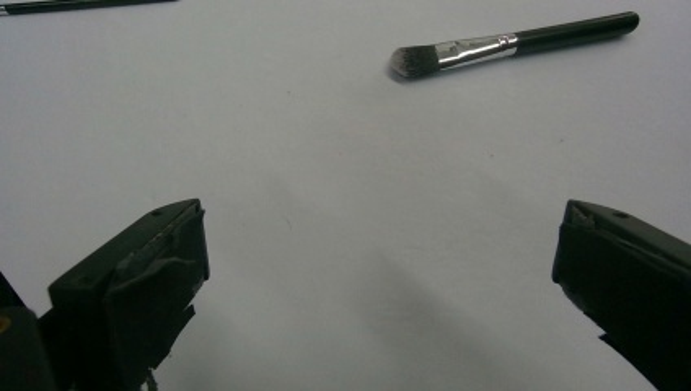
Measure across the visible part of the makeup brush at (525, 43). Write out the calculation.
Actual size ~ 14.0 cm
Endpoints: (391, 65), (636, 26)
Apparent size = sqrt((636 - 391)**2 + (65 - 26)**2) = 248 px
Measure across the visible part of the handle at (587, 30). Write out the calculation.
Actual size ~ 6.9 cm
Endpoints: (519, 43), (637, 21)
Apparent size = sqrt((637 - 519)**2 + (43 - 21)**2) = 120 px
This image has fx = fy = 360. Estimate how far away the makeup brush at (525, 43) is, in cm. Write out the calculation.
Distance = focal length * actual size / apparent size = 360 * 14.0 / 248 = 20.3 cm
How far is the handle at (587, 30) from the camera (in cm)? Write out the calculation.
Distance = focal length * actual size / apparent size = 360 * 6.9 / 120 = 20.7 cm
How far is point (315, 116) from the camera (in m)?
0.188
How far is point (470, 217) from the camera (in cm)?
15.9
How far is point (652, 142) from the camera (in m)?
0.173
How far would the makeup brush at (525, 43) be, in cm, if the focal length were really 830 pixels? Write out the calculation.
Distance = focal length * actual size / apparent size = 830 * 14.0 / 248 = 46.9 cm
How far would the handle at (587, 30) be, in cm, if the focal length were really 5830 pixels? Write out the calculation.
Distance = focal length * actual size / apparent size = 5830 * 6.9 / 120 = 335.2 cm
